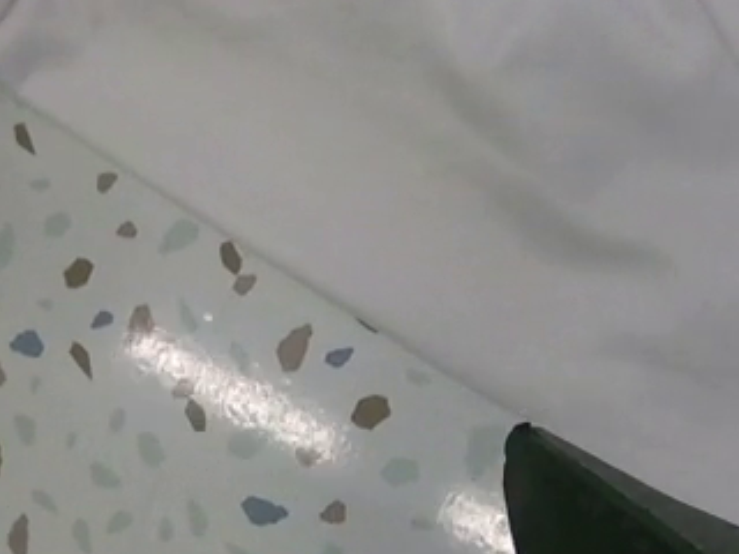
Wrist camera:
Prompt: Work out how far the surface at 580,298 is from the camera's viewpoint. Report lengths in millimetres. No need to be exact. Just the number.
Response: 326

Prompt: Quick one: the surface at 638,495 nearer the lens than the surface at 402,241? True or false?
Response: true

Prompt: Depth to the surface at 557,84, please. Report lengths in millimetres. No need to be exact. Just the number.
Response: 323

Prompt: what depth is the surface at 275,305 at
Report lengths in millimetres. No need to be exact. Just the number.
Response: 360

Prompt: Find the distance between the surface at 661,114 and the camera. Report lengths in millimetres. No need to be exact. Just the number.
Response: 321

